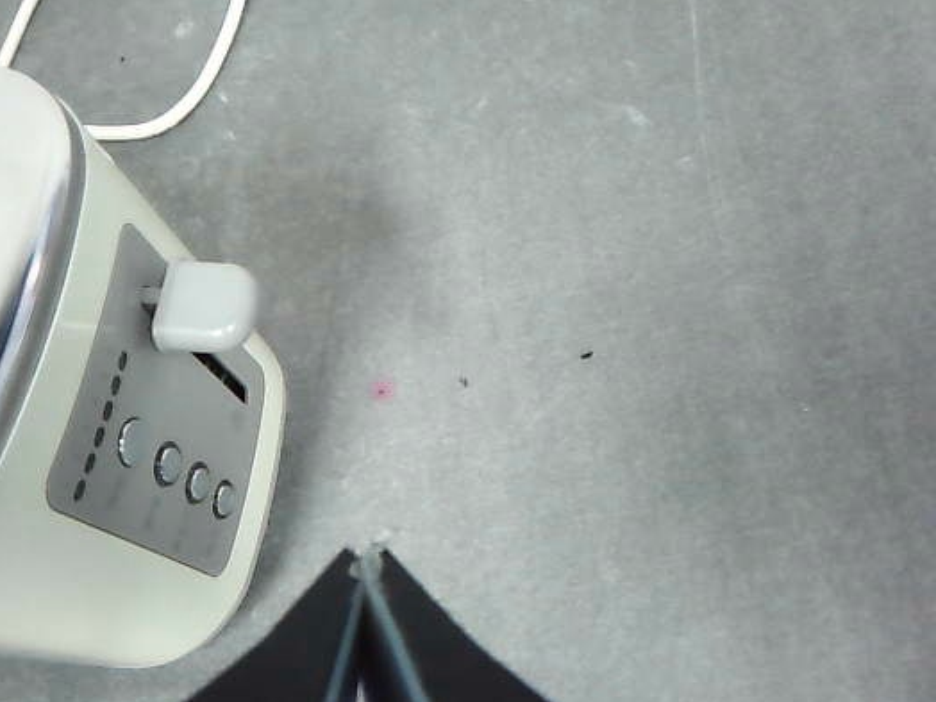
**How broad is the button (mm)? A rough figure will do. Tell me briefly.**
30mm, roughly.

**Which is at less depth: the button or the table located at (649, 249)? Tell me briefly.**
The button is nearer the lens.

